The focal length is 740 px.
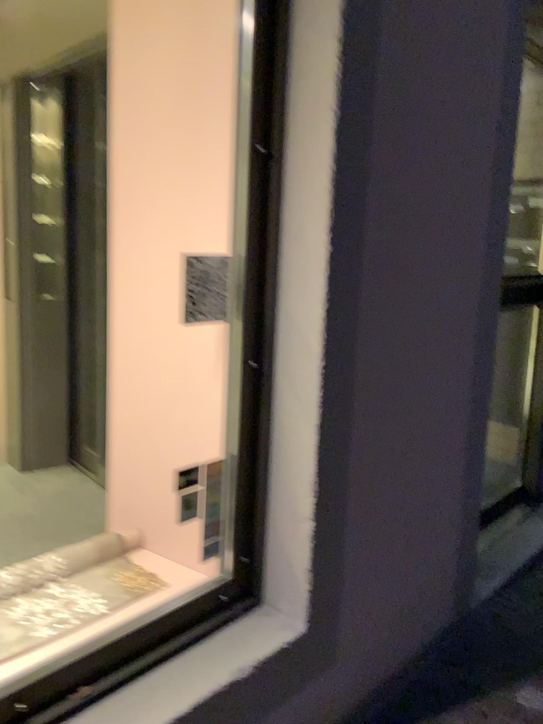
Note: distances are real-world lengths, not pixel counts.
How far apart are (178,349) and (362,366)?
1.50 feet

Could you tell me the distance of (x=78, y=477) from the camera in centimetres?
399

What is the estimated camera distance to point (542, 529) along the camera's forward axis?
3347 mm

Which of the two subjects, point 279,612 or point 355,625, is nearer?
point 279,612

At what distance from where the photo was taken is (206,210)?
1765 millimetres

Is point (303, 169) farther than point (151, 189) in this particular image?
No

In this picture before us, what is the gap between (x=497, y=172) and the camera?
7.29ft

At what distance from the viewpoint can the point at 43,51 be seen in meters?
4.22

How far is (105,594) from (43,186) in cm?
323

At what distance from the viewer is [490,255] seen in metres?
2.27

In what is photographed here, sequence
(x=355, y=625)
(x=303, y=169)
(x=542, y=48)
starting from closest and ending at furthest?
(x=303, y=169) → (x=355, y=625) → (x=542, y=48)

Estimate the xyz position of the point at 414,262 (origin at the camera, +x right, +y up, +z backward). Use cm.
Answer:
(37, 26, -188)

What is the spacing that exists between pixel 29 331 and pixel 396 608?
2873 millimetres

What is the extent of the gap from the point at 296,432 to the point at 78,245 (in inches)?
120

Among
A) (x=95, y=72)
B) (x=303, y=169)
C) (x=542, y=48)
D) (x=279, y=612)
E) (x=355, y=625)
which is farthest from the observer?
(x=95, y=72)

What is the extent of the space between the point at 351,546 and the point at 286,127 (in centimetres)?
102

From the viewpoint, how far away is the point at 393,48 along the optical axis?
1.66m

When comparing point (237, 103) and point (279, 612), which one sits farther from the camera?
point (279, 612)

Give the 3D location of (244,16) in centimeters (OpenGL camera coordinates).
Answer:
(-6, 75, -159)

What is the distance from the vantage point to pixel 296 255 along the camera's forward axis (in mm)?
1652

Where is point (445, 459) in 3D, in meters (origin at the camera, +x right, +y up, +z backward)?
(0.52, -0.29, -2.20)

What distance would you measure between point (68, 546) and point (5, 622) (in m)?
0.41

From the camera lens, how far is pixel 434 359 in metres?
2.06
